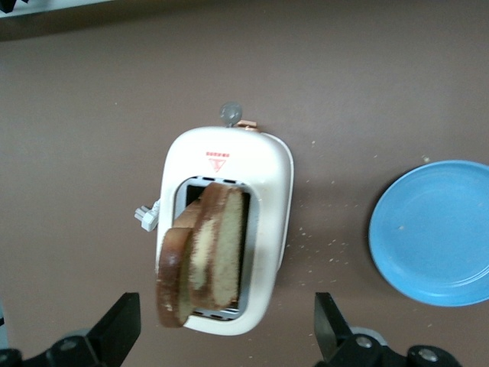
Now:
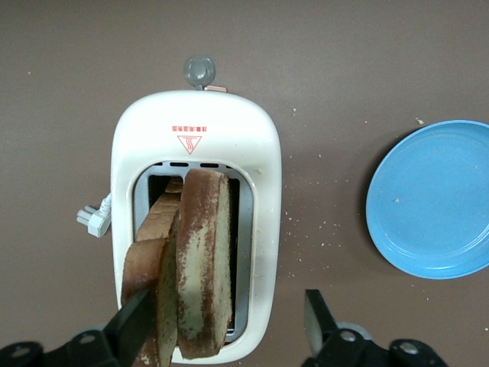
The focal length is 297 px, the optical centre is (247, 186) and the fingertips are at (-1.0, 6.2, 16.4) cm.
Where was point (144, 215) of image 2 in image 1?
[181, 212]
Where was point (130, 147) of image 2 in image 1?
[176, 165]
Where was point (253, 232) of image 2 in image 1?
[257, 233]
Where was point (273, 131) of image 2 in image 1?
[280, 160]
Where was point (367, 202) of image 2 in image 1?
[370, 227]
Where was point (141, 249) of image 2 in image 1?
[174, 232]
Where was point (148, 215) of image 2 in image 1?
[183, 212]
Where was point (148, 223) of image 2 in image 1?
[182, 217]
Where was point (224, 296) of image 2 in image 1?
[229, 276]
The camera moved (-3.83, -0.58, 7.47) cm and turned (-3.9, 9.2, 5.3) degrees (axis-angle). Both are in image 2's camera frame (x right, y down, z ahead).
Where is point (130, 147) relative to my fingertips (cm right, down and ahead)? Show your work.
In image 1: (176, 165)
Lens distortion: small, but the parallax is too slight for a reliable depth
Estimated depth ≈ 20.8 cm
Right of the camera = (x - centre x) * depth / focal length = (130 - 247) * 20.8 / 297 = -8.2 cm
Down from the camera = (y - centre y) * depth / focal length = (147 - 186) * 20.8 / 297 = -2.7 cm
Offset = (right, down, depth) - fingertips = (-8.2, -2.7, 20.8) - (-1.0, 6.2, 16.4) = (-7.2, -8.9, 4.4) cm
Between the fingers? no
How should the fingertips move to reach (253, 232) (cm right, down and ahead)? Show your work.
In image 1: (257, 233)
Lens distortion: small
Corrected for the turn = (257, 233) rotated by (3.9, -9.2, -5.3) degrees = (213, 214)
Disparity in x = 213 - 253 = -40 px
Pixels from centre = 213 - 247 = -34 px
Depth = (focal length * move right - pixels from centre * move ahead) / disparity = (297 * (-3.83) - (-34) * 7.47) / (-40) = (-1137.51 - (-253.98)) / (-40) = -883.53 / (-40) = 22.1 cm
Right of the camera = (x - centre x) * depth / focal length = (253 - 247) * 22.1 / 297 = 0.4 cm
Down from the camera = (y - centre y) * depth / focal length = (232 - 186) * 22.1 / 297 = 3.4 cm
Offset = (right, down, depth) - fingertips = (0.4, 3.4, 22.1) - (-1.0, 6.2, 16.4) = (1.4, -2.8, 5.7) cm
Between the fingers? no
